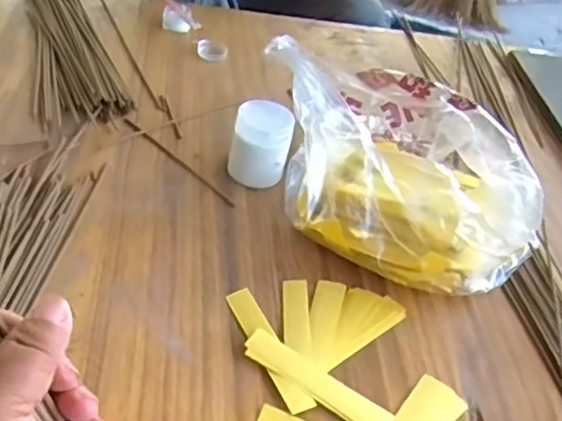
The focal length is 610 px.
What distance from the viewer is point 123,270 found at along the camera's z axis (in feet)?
1.590

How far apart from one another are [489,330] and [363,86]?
0.876ft

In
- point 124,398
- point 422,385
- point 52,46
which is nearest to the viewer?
point 124,398

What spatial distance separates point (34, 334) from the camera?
232mm

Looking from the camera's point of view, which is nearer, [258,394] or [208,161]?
[258,394]

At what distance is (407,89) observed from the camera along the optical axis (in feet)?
2.038

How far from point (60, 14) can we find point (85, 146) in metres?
0.250

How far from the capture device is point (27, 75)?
2.119ft

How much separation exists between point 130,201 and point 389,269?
23.5 centimetres

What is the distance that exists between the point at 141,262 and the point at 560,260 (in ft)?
1.259

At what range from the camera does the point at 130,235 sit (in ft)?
1.686

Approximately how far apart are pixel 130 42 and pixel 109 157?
0.232 m

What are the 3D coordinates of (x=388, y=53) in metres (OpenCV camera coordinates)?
(0.148, -0.217, 0.848)

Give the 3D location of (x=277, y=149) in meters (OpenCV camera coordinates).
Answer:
(-0.004, -0.058, 0.574)

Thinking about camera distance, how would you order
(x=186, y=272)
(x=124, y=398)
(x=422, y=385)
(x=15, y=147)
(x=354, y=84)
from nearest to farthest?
1. (x=124, y=398)
2. (x=422, y=385)
3. (x=186, y=272)
4. (x=15, y=147)
5. (x=354, y=84)

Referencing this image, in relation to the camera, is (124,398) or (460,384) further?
(460,384)

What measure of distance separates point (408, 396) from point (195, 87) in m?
0.425

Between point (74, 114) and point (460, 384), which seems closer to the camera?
point (460, 384)

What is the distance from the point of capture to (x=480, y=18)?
2.034m

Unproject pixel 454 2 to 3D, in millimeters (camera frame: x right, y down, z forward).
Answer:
(570, -688, 2039)

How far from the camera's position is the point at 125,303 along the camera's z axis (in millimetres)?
462

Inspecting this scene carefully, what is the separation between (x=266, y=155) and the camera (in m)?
0.568

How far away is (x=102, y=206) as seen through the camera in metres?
0.528
